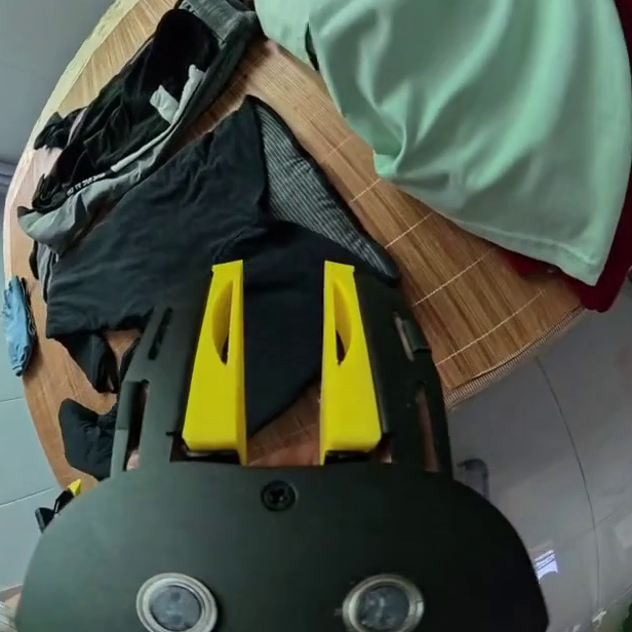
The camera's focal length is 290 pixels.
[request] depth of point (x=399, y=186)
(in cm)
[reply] 24 centimeters
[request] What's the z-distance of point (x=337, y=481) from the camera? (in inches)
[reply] 2 inches
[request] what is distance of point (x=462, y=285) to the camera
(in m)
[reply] 0.27 meters
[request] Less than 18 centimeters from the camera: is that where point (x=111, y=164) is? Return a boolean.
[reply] false
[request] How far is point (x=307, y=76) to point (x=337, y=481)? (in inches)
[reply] 17 inches
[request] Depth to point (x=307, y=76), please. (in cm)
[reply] 30 centimeters
